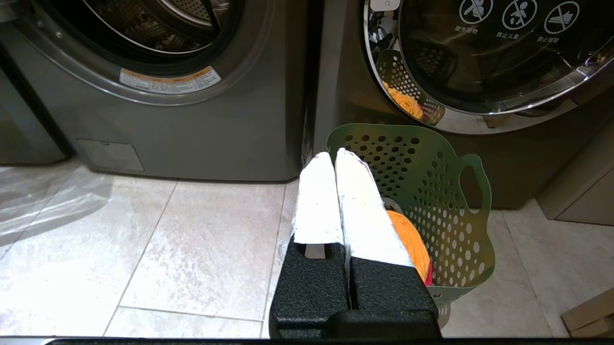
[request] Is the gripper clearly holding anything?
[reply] No, its white-wrapped fingers are close together with no object clearly visible between them.
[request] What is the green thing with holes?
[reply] It is a laundry basket.
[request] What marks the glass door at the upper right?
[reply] White warning icons and text.
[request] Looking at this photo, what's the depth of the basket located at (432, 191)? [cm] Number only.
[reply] 73.6
